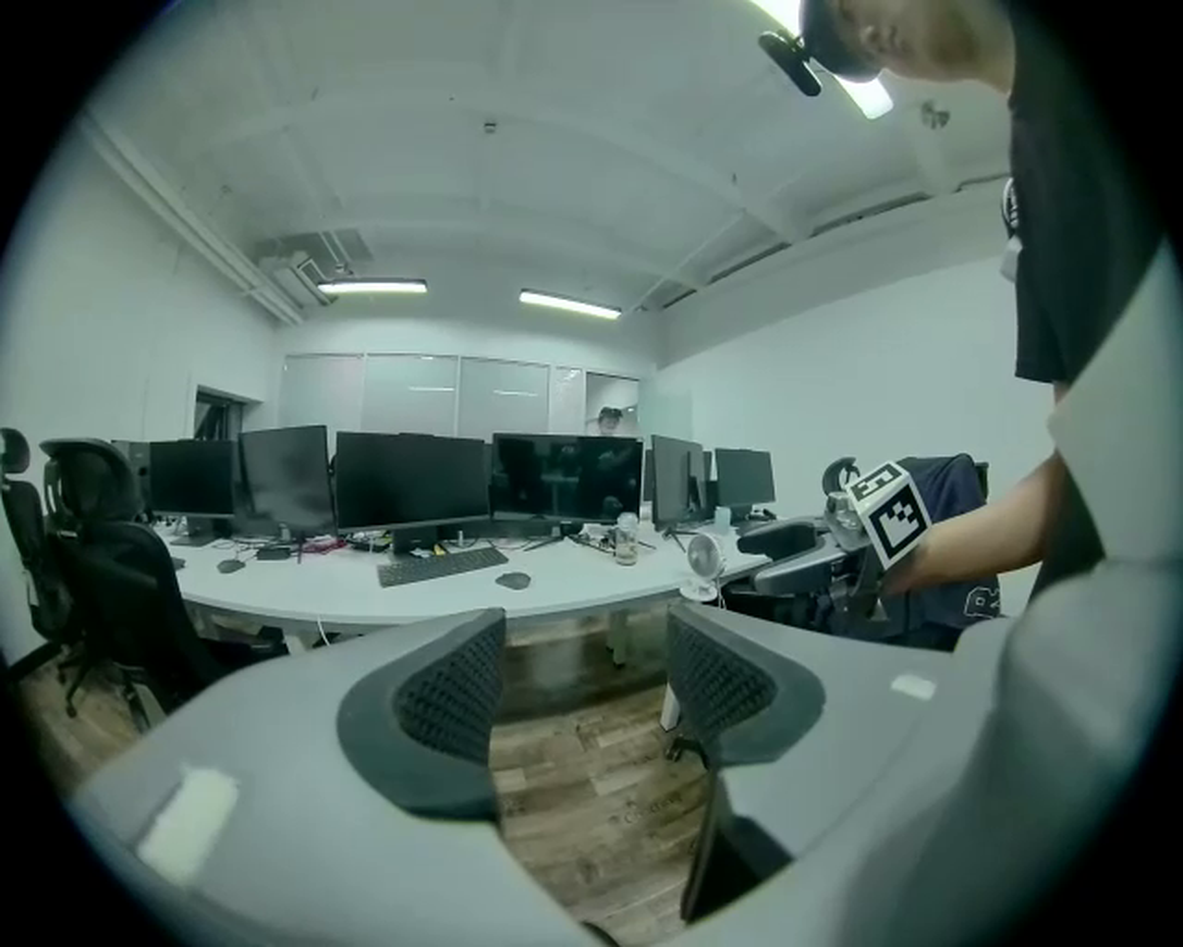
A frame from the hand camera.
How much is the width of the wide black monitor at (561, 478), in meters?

about 0.344 meters

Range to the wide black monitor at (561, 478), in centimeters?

about 112.6 centimeters

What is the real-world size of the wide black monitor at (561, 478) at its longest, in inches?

about 24.1 inches

